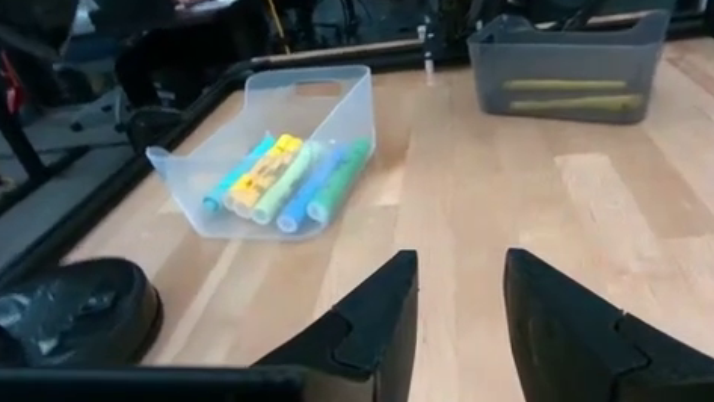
1. Find which of the yellow marker seen at x=590, y=103 and the blue marker seen at x=292, y=215 is closer to the robot's fingertips.
blue marker
